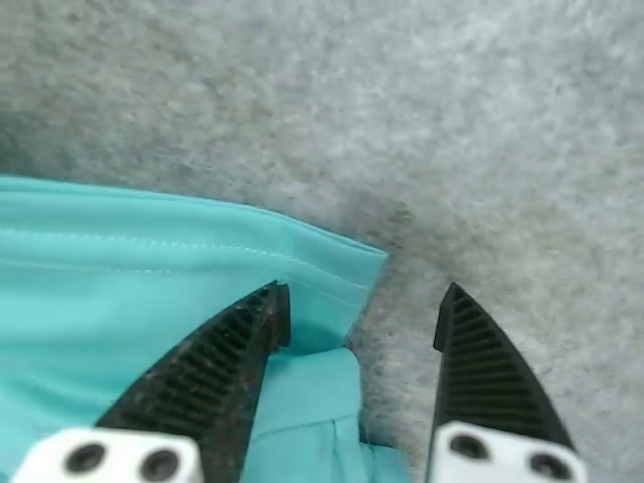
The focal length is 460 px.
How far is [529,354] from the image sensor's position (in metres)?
0.14

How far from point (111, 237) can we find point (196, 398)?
0.177ft

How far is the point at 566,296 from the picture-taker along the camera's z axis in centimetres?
13.3

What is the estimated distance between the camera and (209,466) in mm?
79

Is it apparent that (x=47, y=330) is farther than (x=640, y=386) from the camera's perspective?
No

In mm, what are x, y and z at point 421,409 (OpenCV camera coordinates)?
(37, 60, 161)

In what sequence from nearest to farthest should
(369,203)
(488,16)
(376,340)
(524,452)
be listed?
(524,452), (488,16), (369,203), (376,340)

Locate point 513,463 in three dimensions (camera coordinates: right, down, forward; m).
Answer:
(0.031, 0.036, 0.072)

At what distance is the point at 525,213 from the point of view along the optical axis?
120mm

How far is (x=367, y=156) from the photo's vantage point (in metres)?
0.11

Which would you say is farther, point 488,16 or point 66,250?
point 66,250

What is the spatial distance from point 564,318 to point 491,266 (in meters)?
0.03

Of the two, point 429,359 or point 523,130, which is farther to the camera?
point 429,359

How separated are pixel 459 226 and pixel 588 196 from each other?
0.03 m

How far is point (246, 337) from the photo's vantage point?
0.11 meters

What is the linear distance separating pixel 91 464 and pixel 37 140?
0.268 feet

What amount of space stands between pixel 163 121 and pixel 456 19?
71 mm

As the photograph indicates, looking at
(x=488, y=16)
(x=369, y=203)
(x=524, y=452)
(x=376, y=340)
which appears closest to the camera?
(x=524, y=452)

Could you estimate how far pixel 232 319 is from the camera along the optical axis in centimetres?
11.0

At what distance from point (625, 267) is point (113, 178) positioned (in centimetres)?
14.1

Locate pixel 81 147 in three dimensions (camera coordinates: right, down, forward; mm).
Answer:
(-59, -23, 116)

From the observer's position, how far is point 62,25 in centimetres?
10.2

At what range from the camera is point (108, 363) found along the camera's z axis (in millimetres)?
131
